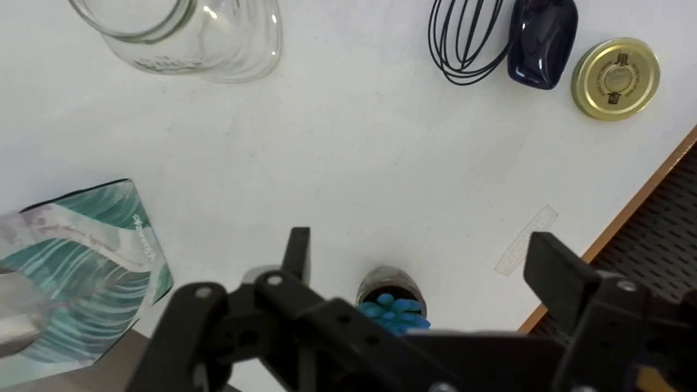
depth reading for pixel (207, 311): 9.8 centimeters.
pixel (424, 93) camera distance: 35.2 centimeters.
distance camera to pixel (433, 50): 34.3 centimeters.
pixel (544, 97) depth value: 34.8 centimeters.
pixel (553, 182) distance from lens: 36.4 centimeters.
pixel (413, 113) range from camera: 35.6 centimeters.
